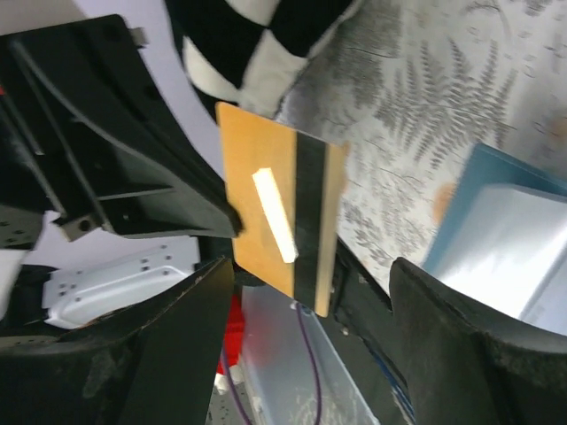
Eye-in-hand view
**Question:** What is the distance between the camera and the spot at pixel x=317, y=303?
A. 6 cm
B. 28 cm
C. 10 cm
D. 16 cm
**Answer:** D.

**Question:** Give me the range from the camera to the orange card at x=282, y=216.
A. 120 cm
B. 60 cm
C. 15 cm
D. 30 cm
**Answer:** C.

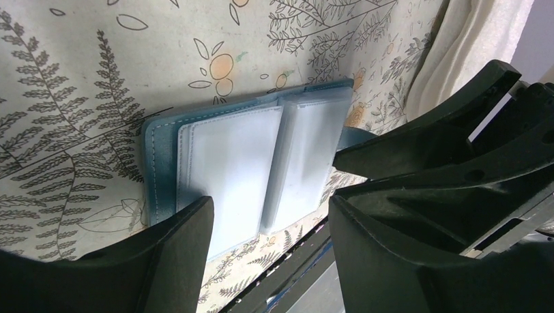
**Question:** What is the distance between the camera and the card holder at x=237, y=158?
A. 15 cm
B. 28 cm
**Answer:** A.

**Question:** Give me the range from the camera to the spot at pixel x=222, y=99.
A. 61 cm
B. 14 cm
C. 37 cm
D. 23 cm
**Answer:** B.

